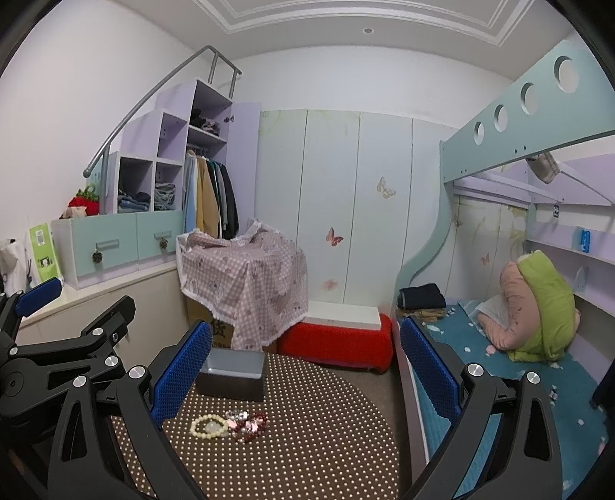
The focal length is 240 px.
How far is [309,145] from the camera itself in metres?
1.671

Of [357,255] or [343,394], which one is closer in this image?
[343,394]

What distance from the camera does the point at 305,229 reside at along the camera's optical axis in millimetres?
1789

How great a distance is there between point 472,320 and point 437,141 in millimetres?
1339

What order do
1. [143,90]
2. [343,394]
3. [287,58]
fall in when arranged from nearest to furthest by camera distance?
1. [343,394]
2. [143,90]
3. [287,58]

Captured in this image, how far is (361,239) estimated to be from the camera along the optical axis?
5.605 feet

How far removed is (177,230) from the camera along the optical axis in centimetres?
127.6

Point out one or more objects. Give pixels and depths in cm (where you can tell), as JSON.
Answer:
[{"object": "cream bracelet", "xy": [209, 426]}, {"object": "box", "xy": [232, 373], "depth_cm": 41.1}]

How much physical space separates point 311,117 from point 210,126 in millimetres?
786

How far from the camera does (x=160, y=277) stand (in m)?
1.065

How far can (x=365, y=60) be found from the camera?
1.453 metres

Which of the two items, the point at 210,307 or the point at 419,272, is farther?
the point at 419,272

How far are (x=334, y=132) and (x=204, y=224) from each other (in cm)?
114.6

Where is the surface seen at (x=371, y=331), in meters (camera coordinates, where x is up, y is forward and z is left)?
(-0.484, 1.450, -0.447)

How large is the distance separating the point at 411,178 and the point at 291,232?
3.276 feet

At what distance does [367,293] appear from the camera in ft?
5.801

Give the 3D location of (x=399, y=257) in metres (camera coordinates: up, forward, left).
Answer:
(-0.008, 1.664, -0.712)

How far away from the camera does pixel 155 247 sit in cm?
112.1
